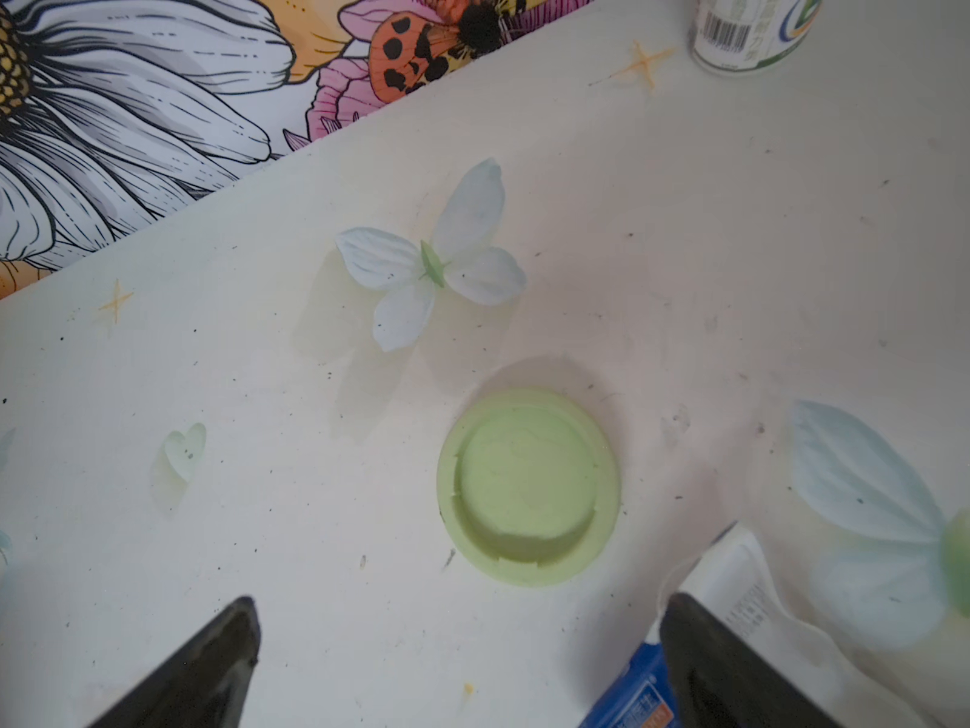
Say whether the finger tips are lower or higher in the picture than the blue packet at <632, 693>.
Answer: higher
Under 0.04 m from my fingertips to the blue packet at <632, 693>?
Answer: no
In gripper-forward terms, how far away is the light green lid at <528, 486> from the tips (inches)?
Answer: ~3.3 in
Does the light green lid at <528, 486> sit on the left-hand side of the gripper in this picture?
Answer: no
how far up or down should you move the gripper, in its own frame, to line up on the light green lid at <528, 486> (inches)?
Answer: 1.4 in down
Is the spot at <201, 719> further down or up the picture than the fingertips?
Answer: down
